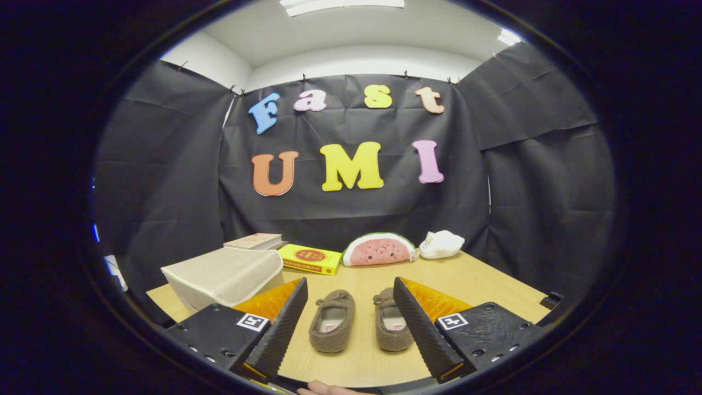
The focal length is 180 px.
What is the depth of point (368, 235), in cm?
71.9
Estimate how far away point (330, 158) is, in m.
1.029
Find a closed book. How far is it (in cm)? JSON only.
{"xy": [255, 241], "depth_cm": 66.7}
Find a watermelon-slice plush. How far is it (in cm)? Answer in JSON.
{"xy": [379, 250], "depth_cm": 66.6}
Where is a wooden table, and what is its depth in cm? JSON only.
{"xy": [482, 280], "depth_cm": 41.4}
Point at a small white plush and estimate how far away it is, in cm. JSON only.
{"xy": [442, 243], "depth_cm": 64.1}
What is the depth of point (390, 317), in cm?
26.4
